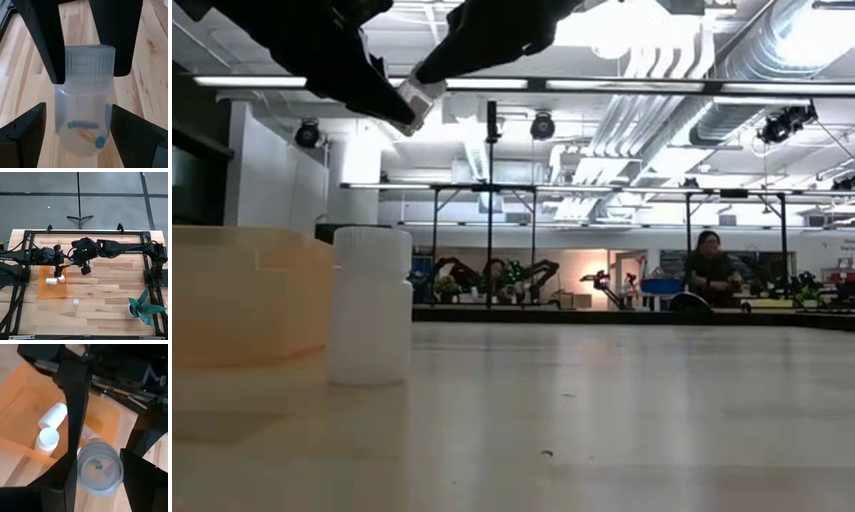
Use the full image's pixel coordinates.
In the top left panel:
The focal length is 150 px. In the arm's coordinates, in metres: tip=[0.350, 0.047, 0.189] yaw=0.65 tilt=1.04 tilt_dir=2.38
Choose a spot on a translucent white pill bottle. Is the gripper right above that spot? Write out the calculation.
Translucent white pill bottle: at (84, 112)
Spot straight below the gripper: (79, 111)
Error right in the image ~ 0.007 m
Error up in the image ~ -0.017 m
Image right, in the arm's axes = (cos(yaw), sin(yaw)) = (cos(0.65), sin(0.65)) = (0.796, 0.605)
Image up, in the arm's axes = (-sin(yaw), cos(yaw)) = (-0.605, 0.796)
Move = error right * image right + error up * image up = 0.007 * (0.796, 0.605) + (-0.017) * (-0.605, 0.796) = (0.016, -0.009) m
New position = tip + move = (0.350, 0.047) + (0.016, -0.009) = (0.366, 0.038) m
Distance to move = sqrt(0.016**2 + (-0.009)**2) = 0.018 m
Lined up (within 0.02 m)? 0.018 < 0.02, so yes
